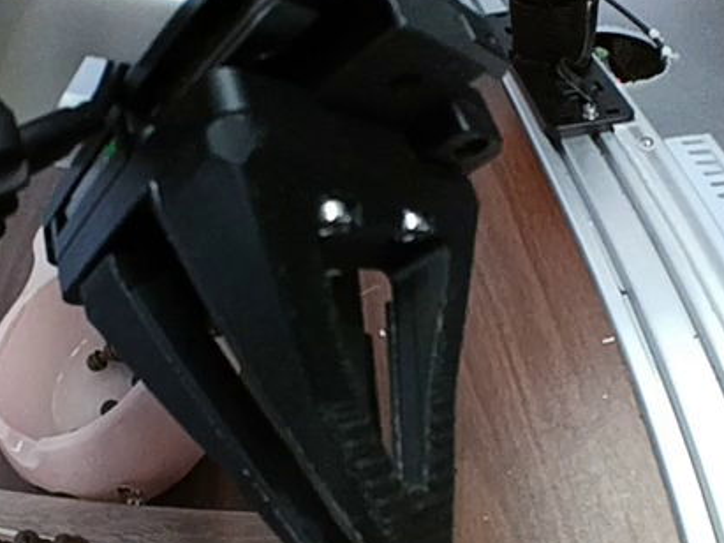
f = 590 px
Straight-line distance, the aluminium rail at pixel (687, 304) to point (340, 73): 10.5 inches.
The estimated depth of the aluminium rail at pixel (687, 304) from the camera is 11.2 inches.
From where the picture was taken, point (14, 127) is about 2.6 inches away.
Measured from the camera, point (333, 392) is 3.5 inches away.
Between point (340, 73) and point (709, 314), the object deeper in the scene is point (709, 314).
